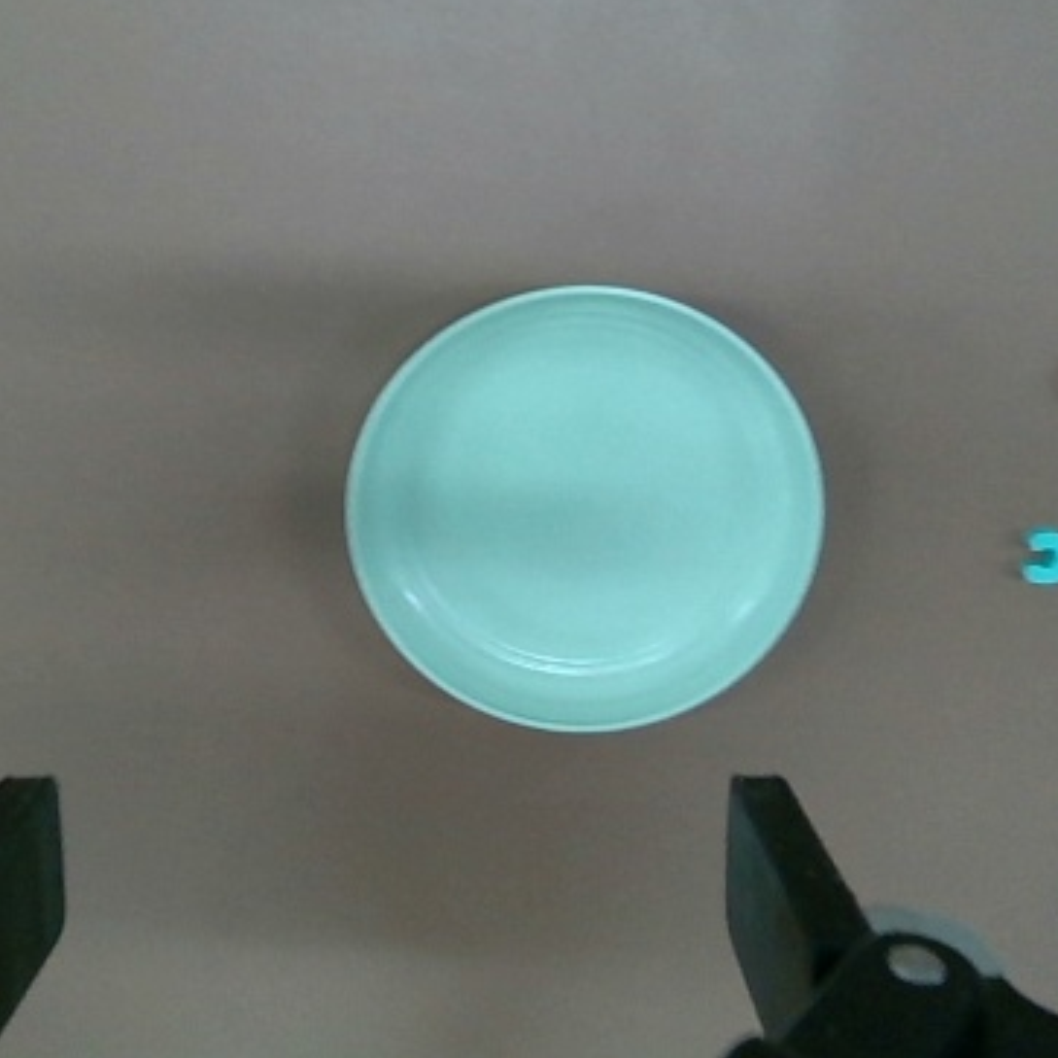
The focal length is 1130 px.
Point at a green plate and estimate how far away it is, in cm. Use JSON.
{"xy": [587, 491], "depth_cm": 49.2}
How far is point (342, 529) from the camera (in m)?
0.504
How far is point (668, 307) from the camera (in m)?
0.453
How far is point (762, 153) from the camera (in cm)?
46.1
